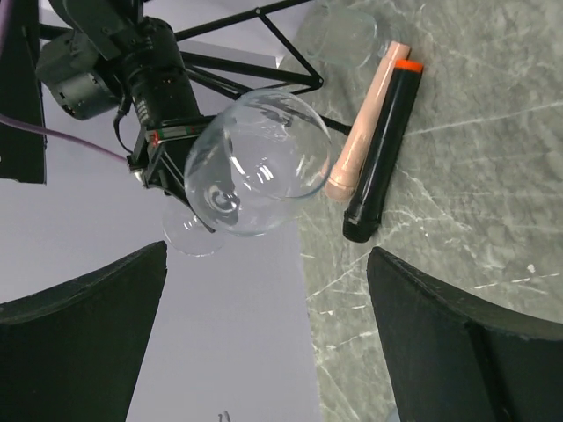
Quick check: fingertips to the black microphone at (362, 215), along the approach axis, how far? About 21.5 centimetres.
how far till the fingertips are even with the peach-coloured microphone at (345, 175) About 28.9 centimetres along the axis.
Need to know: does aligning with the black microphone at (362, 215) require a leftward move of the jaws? No.
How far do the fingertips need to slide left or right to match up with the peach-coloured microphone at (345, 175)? My estimate is 9.8 centimetres to the right.
